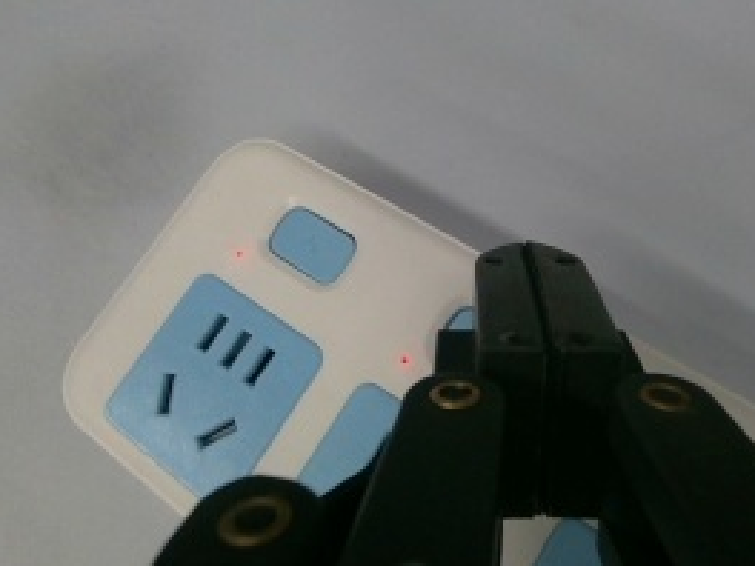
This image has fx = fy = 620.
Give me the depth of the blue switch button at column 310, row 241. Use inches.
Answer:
4.9 inches
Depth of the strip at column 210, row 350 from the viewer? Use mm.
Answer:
120 millimetres
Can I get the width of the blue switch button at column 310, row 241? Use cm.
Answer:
1.1 centimetres
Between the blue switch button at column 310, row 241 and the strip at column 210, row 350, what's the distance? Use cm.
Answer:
2.8 centimetres
